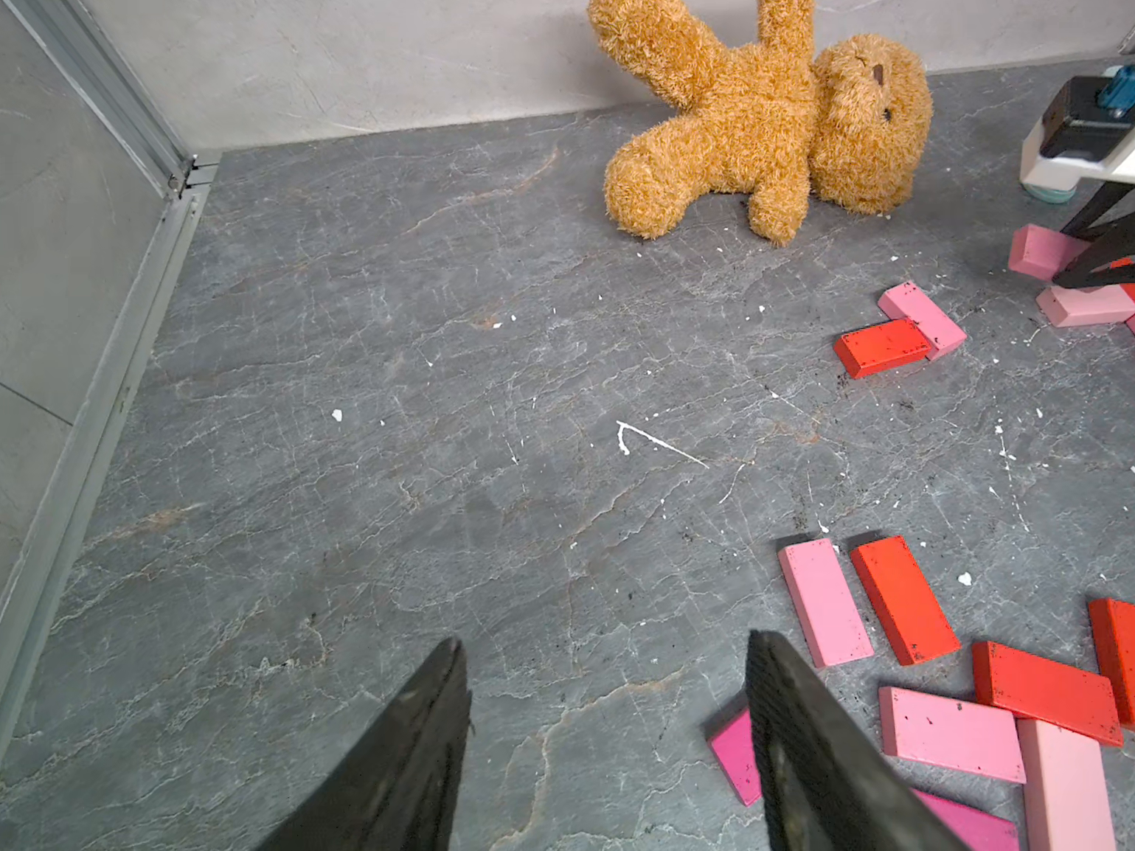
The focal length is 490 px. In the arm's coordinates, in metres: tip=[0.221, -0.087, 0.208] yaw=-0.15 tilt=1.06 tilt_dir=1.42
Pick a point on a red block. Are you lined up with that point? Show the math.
Red block: pixel (1026, 683)
Spot straight below the gripper: (610, 717)
Offset right in the image ≈ 0.209 m
Offset up in the image ≈ 0.011 m
Image right, in the arm's axes = (cos(yaw), sin(yaw)) = (cos(-0.15), sin(-0.15)) = (0.989, -0.149)
Image up, in the arm's axes = (-sin(yaw), cos(yaw)) = (0.149, 0.989)
Move = offset right × image right + offset up × image up = 0.209 × (0.989, -0.149) + 0.011 × (0.149, 0.989) = (0.208, -0.020) m
Goal = tip + move = (0.221, -0.087) + (0.208, -0.020) = (0.429, -0.107) m
Distance to move = √(0.208² + (-0.020)²) = 0.209 m
Lined up (within 0.02 m)? 0.209 ≥ 0.02, so no
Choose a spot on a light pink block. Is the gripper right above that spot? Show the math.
Light pink block: pixel (947, 732)
Spot straight below the gripper: (610, 717)
Offset right in the image ≈ 0.163 m
Offset up in the image ≈ -0.008 m
Image right, in the arm's axes = (cos(yaw), sin(yaw)) = (cos(-0.15), sin(-0.15)) = (0.989, -0.149)
Image up, in the arm's axes = (-sin(yaw), cos(yaw)) = (0.149, 0.989)
Move = offset right × image right + offset up × image up = 0.163 × (0.989, -0.149) + (-0.008) × (0.149, 0.989) = (0.160, -0.032) m
Goal = tip + move = (0.221, -0.087) + (0.160, -0.032) = (0.381, -0.119) m
Distance to move = √(0.160² + (-0.032)²) = 0.163 m
Lined up (within 0.02 m)? 0.163 ≥ 0.02, so no
